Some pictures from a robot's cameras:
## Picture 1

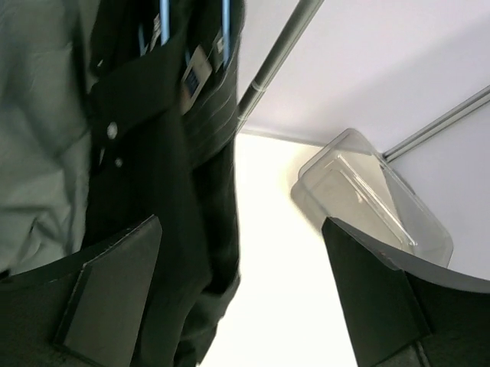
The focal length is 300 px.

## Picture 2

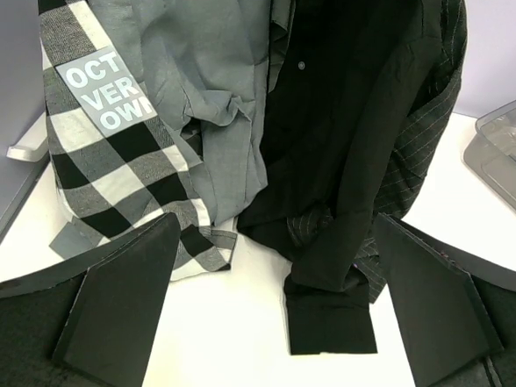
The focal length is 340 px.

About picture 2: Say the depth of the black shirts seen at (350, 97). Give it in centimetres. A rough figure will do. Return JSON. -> {"value_cm": 33}
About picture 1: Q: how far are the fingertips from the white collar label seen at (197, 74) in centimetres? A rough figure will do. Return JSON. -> {"value_cm": 13}
